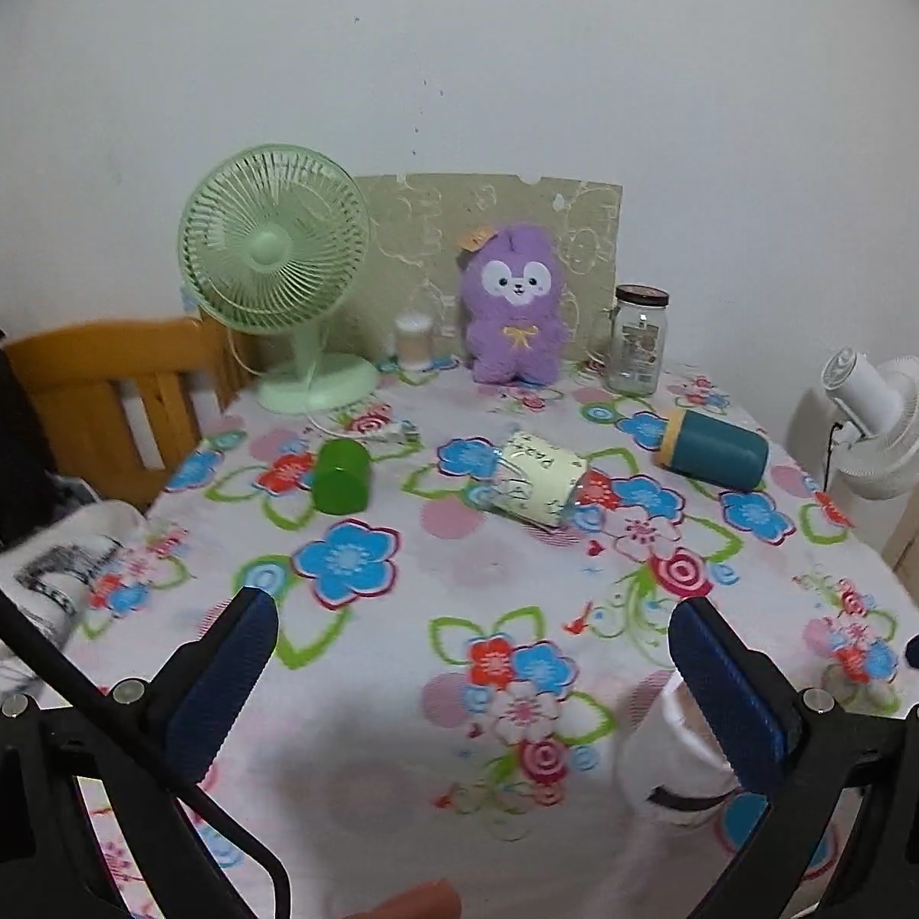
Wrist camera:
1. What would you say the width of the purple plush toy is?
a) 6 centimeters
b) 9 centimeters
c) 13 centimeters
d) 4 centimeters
c) 13 centimeters
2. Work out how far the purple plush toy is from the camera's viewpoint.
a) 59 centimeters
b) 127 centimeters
a) 59 centimeters
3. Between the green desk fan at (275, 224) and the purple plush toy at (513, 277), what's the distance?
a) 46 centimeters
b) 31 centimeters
b) 31 centimeters
